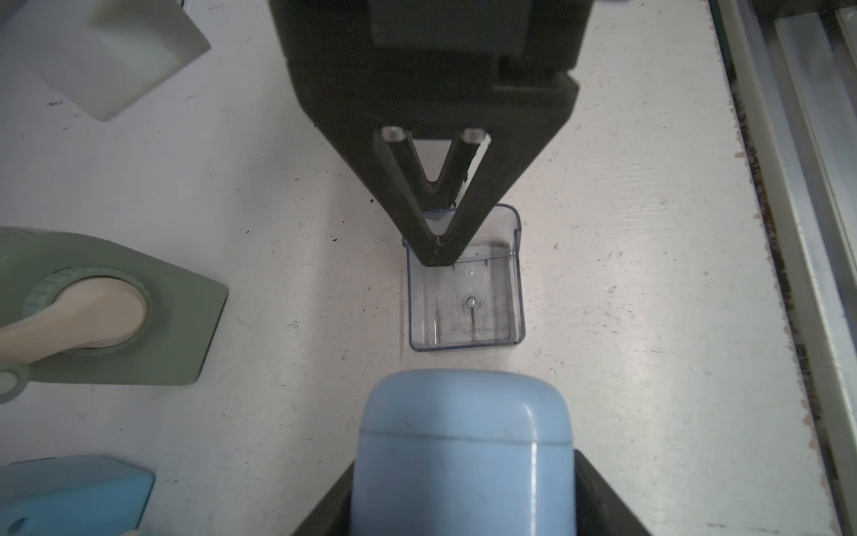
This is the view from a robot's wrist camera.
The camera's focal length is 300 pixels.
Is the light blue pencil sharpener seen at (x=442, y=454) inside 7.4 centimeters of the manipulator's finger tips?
yes
